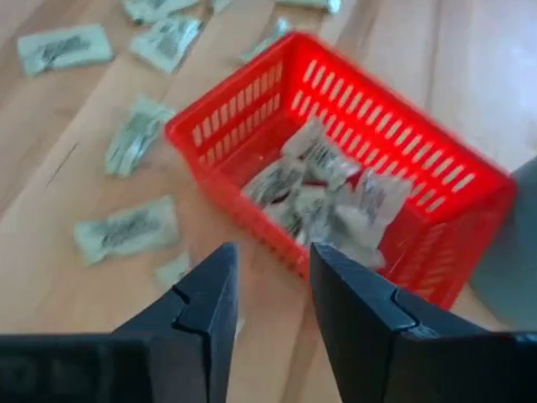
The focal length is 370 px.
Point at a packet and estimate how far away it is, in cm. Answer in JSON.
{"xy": [68, 48], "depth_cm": 26.0}
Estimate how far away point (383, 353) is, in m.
0.065
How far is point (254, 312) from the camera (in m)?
0.199
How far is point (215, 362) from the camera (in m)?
0.064
